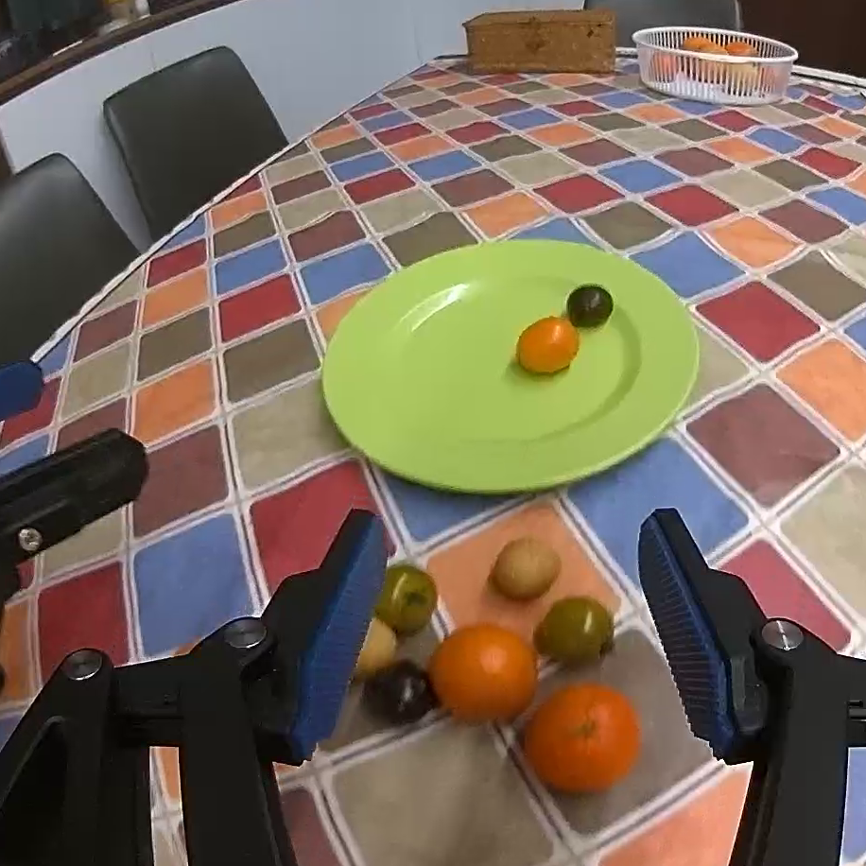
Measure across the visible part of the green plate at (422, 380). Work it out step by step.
True size ≈ 21.5 cm
Edge pixels: (324, 389), (697, 343)
Size in the image = √((697 − 324)² + (389 − 343)²) = 376 px
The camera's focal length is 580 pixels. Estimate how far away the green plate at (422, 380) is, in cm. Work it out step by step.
Distance = focal length × true size / size in the image = 580 × 21.5 / 376 = 33.2 cm
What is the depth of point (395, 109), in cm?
80.7
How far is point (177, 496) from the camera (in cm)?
29.1
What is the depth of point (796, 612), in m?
0.22
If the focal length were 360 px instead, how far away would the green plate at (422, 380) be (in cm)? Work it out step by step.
Distance = focal length × true size / size in the image = 360 × 21.5 / 376 = 20.6 cm
